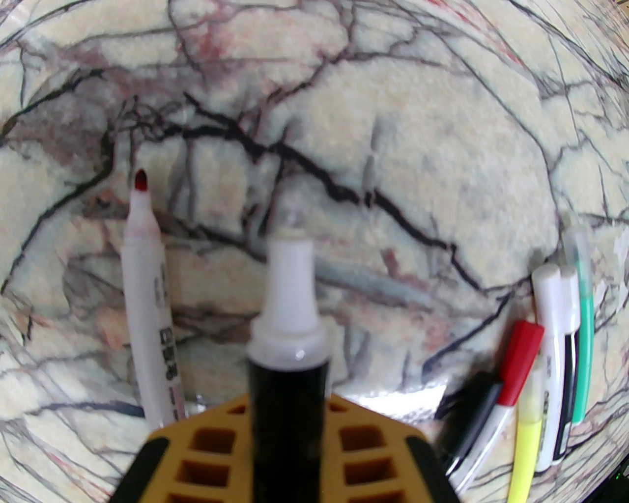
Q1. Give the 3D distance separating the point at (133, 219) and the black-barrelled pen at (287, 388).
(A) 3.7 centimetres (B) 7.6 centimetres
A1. (B)

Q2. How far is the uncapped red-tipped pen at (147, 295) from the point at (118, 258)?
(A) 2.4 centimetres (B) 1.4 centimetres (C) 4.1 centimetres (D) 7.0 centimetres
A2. (A)

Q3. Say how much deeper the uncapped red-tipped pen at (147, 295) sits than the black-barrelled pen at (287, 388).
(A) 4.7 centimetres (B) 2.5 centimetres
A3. (A)

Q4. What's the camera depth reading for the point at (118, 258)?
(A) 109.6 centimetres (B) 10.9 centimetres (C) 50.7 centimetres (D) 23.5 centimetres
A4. (B)

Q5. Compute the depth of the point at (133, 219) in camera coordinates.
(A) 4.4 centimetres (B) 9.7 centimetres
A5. (B)

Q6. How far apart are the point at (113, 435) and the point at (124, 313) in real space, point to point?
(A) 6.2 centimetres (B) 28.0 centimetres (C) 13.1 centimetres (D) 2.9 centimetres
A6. (A)

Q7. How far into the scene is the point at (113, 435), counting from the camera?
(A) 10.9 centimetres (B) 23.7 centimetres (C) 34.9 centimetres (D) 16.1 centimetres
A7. (A)

